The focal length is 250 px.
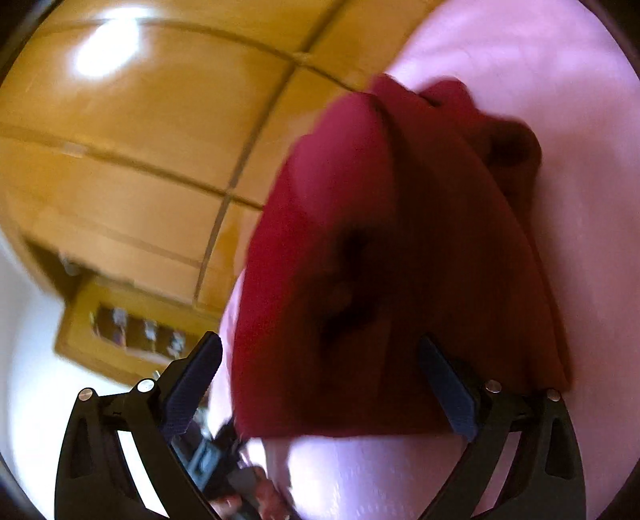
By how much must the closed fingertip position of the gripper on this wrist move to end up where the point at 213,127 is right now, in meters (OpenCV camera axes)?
(-0.220, -0.322, 0.285)

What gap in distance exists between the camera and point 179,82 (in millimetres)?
315

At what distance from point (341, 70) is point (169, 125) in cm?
36.6

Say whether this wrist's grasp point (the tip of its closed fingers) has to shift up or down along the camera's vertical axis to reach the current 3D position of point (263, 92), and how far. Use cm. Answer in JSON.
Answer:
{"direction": "up", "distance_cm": 35.7}

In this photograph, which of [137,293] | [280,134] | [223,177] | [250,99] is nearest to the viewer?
[250,99]

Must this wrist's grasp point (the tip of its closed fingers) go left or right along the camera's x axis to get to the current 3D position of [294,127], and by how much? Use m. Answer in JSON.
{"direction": "left", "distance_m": 0.051}

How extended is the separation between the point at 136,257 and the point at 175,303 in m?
1.561

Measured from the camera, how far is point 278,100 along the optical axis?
381mm

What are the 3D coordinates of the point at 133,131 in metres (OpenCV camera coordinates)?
(-0.429, -0.308, 0.380)

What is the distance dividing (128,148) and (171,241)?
35.3 cm

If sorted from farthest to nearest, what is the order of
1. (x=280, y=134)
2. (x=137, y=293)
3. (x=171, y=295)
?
(x=137, y=293), (x=171, y=295), (x=280, y=134)

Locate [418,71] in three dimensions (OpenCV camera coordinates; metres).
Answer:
(0.107, -0.210, 0.189)

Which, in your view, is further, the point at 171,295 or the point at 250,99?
the point at 171,295

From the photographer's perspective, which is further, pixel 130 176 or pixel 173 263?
pixel 173 263

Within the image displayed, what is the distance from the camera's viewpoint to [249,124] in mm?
419

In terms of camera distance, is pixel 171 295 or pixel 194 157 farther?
pixel 171 295

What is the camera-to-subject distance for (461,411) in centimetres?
6.6

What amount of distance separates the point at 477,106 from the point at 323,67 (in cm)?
32.6

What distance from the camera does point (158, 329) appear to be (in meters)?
2.614

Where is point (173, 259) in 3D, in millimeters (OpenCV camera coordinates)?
(-529, -26, 782)

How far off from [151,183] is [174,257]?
1.089ft

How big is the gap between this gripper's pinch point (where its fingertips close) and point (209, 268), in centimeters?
80.9

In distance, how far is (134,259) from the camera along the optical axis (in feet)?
2.560

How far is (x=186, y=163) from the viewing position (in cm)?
47.9

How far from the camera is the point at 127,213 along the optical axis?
58.4 cm

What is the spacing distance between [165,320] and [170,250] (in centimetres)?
174.5
